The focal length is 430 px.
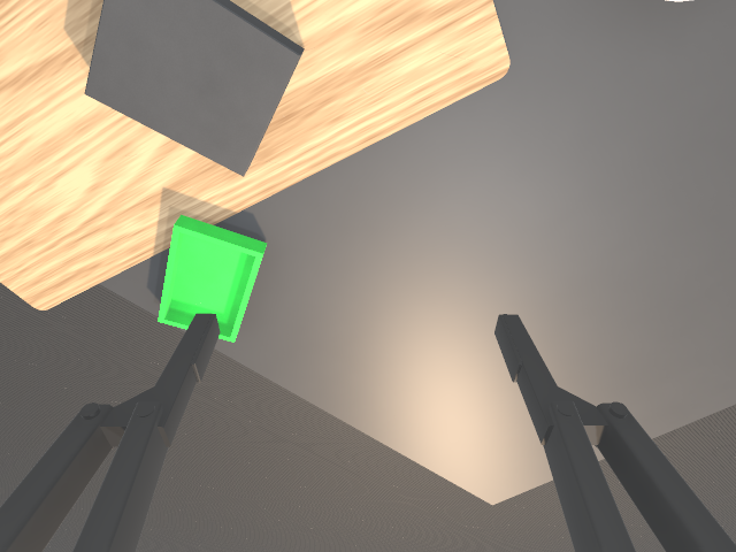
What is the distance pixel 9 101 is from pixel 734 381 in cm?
72.3

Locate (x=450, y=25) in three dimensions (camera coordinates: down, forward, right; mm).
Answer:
(-157, 269, 52)

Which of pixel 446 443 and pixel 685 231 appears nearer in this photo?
pixel 685 231

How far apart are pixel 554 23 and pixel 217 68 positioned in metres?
0.213

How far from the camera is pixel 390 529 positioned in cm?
228.7

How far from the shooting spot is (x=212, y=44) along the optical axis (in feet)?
0.839

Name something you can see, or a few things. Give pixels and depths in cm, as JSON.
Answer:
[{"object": "box", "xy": [193, 73], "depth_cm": 26.5}, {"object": "tray", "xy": [208, 275], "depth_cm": 38.3}]

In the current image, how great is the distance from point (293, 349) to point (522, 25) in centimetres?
34.2

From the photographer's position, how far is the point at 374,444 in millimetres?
1803

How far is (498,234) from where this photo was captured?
1.193 feet

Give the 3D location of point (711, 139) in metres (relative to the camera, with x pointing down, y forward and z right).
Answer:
(-0.100, 0.315, 0.253)

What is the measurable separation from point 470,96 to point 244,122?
0.155 meters

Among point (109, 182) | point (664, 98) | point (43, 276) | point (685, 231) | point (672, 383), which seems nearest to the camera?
point (664, 98)

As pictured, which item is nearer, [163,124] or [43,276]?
[163,124]

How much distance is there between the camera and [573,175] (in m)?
0.332

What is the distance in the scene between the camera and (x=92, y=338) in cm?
142.6

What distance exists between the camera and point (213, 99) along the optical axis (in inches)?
10.81

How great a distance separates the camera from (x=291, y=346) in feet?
1.461
